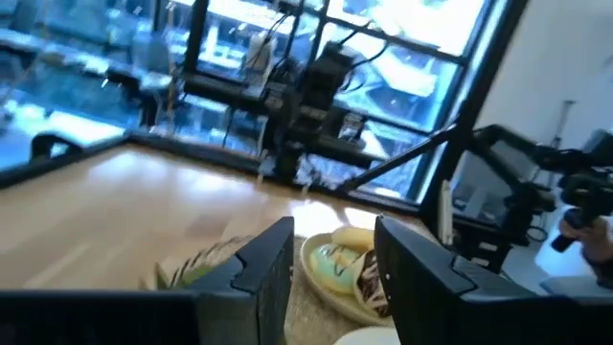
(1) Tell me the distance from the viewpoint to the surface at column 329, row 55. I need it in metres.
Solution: I'd estimate 0.576 m.
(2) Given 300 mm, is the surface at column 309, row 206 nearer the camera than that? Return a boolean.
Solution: False
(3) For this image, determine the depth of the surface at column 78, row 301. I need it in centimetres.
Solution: Its depth is about 3.4 cm.
